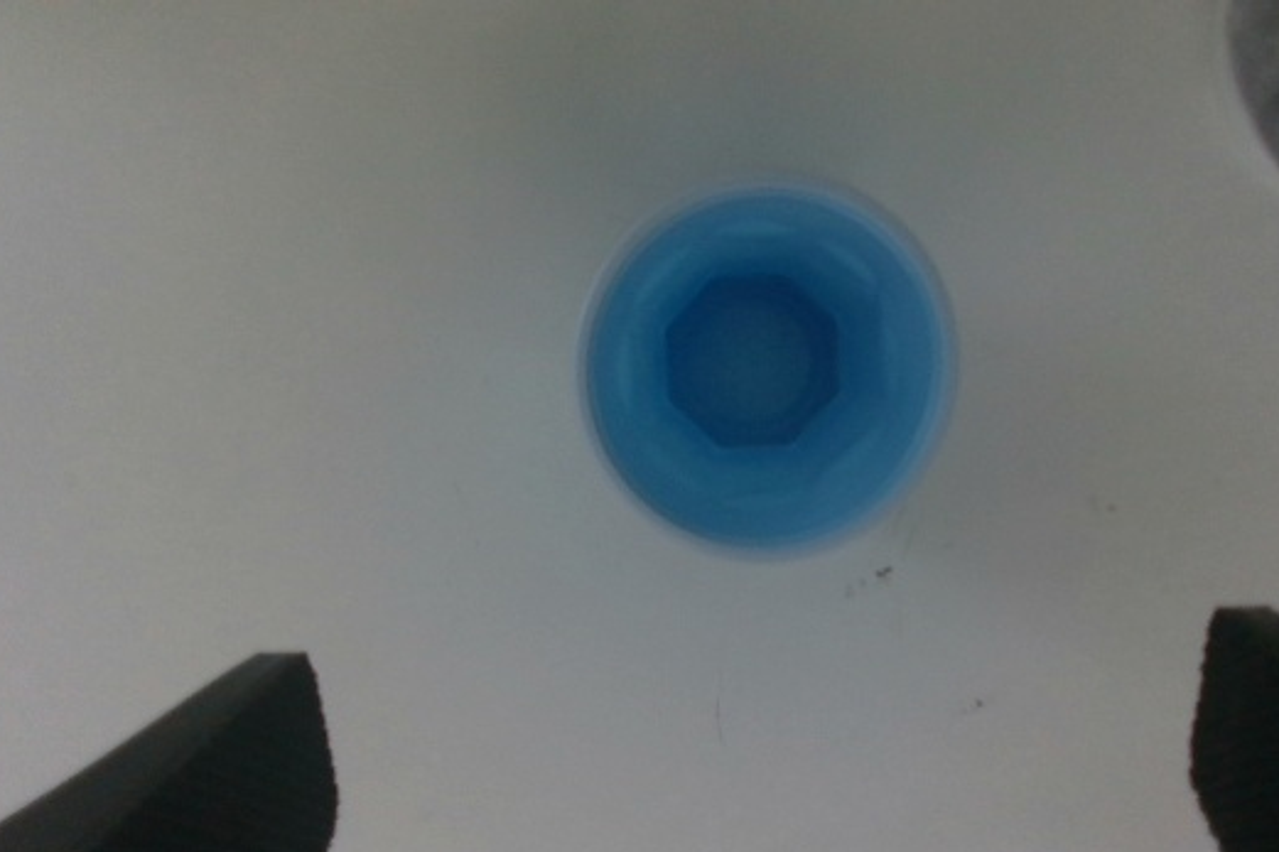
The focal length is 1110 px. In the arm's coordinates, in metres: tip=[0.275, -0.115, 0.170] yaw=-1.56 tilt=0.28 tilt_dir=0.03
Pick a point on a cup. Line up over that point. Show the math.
Cup: pixel (767, 376)
Going straight down, the gripper lands at: (741, 494)
Gap right in the image ≈ 0.007 m
Gap up in the image ≈ 0.029 m
Image right, in the arm's axes = (cos(yaw), sin(yaw)) = (cos(-1.56), sin(-1.56)) = (0.011, -1.000)
Image up, in the arm's axes = (-sin(yaw), cos(yaw)) = (1.000, 0.011)
Move = gap right × image right + gap up × image up = 0.007 × (0.011, -1.000) + 0.029 × (1.000, 0.011) = (0.029, -0.007) m
Goal = tip + move = (0.275, -0.115) + (0.029, -0.007) = (0.304, -0.122) m
Length of the move = √(0.029² + (-0.007)²) = 0.030 m
Lined up already (within 0.02 m)? 0.030 ≥ 0.02, so no
